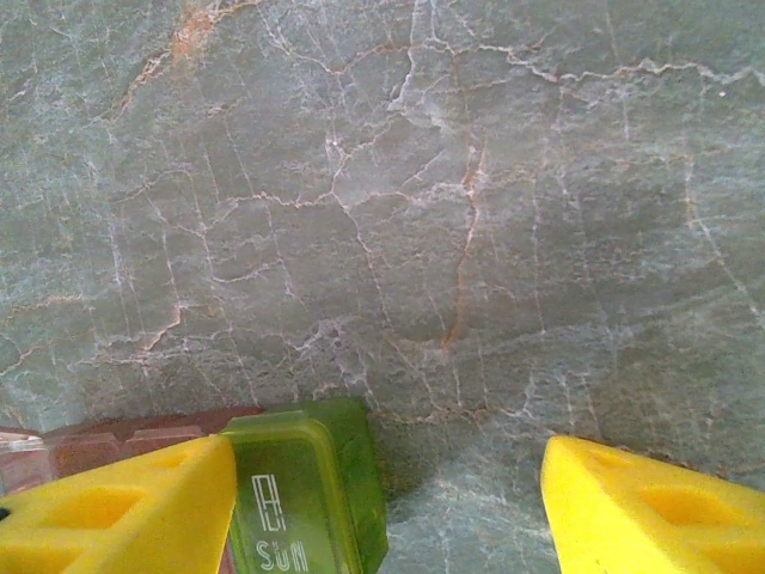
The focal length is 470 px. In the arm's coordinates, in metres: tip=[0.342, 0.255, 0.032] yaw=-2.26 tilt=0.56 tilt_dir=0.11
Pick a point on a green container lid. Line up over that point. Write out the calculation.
Green container lid: at (308, 513)
Where the gripper would land: (414, 434)
Gap right in the picture ~ -0.012 m
Gap up in the picture ~ -0.009 m
Picture right, in the arm's axes = (cos(yaw), sin(yaw)) = (cos(-2.26), sin(-2.26)) = (-0.636, -0.772)
Picture up, in the arm's axes = (-sin(yaw), cos(yaw)) = (0.772, -0.636)
Move = gap right * picture right + gap up * picture up = -0.012 * (-0.636, -0.772) + (-0.009) * (0.772, -0.636) = (0.001, 0.015) m
Target = tip + move = (0.342, 0.255) + (0.001, 0.015) = (0.343, 0.270) m
Distance to move = sqrt(0.001**2 + 0.015**2) = 0.015 m
Already lined up (within 0.02 m)? 0.015 < 0.02, so yes
